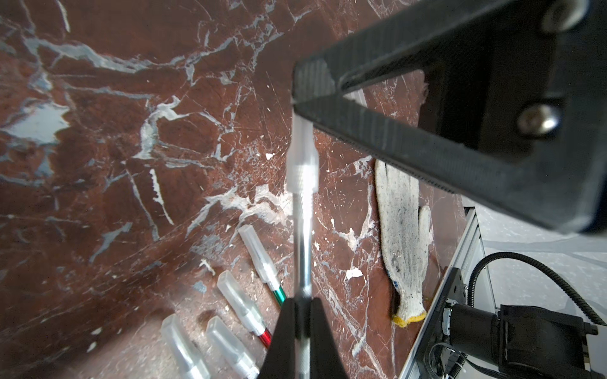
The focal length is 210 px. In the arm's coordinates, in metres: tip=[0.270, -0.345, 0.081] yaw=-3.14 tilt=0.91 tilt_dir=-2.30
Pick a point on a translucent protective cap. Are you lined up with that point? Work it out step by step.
Translucent protective cap: pixel (186, 354)
Where the gripper would land if lowered vertically: (240, 280)
Offset right in the picture ≈ -0.031 m
Offset up in the picture ≈ -0.031 m
Picture right, in the arm's axes = (cos(yaw), sin(yaw)) = (cos(-3.14), sin(-3.14)) = (-1.000, -0.002)
Picture up, in the arm's axes = (-sin(yaw), cos(yaw)) = (0.002, -1.000)
Move = offset right × picture right + offset up × picture up = -0.031 × (-1.000, -0.002) + (-0.031) × (0.002, -1.000) = (0.031, 0.031) m
Target = tip + move = (0.270, -0.345) + (0.031, 0.031) = (0.301, -0.314) m
Length of the move = √(0.031² + 0.031²) = 0.044 m
Lined up (within 0.02 m)? 0.044 ≥ 0.02, so no
